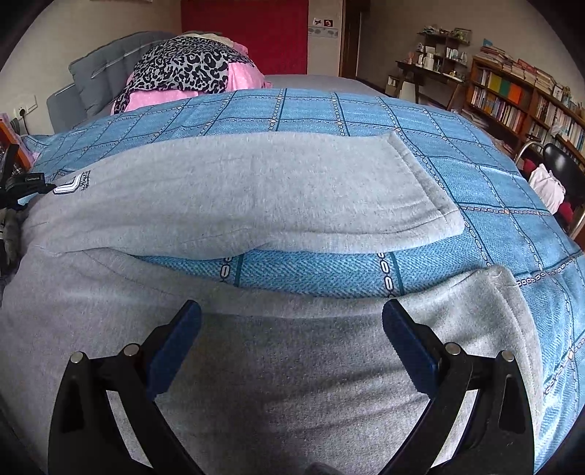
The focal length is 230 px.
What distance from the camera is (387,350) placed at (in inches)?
4.79

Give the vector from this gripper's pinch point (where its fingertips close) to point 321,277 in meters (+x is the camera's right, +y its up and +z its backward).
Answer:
(0.023, 0.008, -0.042)

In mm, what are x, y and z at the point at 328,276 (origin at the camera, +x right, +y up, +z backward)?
(29, -29, -171)

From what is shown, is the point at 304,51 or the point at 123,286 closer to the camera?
the point at 123,286

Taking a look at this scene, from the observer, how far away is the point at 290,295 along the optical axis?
0.476 feet

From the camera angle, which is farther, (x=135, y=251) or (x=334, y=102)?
(x=334, y=102)

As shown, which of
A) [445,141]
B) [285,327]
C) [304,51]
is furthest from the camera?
[304,51]

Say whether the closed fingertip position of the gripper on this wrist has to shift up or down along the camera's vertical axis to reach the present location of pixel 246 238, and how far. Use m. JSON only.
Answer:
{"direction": "up", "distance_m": 0.037}

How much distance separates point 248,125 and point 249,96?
16.0 centimetres

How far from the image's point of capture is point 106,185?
0.256m

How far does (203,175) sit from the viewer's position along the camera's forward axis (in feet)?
0.869

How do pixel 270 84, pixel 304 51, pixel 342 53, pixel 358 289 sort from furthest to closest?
pixel 342 53 → pixel 304 51 → pixel 270 84 → pixel 358 289

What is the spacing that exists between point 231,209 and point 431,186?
23.0 centimetres

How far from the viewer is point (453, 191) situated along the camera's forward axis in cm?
25.7

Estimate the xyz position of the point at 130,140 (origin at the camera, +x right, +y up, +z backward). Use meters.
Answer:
(-0.366, 0.227, -0.384)

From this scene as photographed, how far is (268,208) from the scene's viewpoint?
8.81 inches

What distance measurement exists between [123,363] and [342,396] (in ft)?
0.352

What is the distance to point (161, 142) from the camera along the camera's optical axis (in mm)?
311

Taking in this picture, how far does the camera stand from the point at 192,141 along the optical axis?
317 millimetres

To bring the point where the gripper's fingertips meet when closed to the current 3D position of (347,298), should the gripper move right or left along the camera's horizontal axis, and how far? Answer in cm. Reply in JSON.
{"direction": "right", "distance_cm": 4.1}

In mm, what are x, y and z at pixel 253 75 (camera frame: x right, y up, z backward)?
(-189, 855, -936)

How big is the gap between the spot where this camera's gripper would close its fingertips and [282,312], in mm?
13

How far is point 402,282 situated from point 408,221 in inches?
2.67

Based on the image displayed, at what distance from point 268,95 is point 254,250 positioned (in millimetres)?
464

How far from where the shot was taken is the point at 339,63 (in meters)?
2.849

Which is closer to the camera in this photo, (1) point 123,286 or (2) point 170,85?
(1) point 123,286

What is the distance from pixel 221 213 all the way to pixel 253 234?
0.216 ft
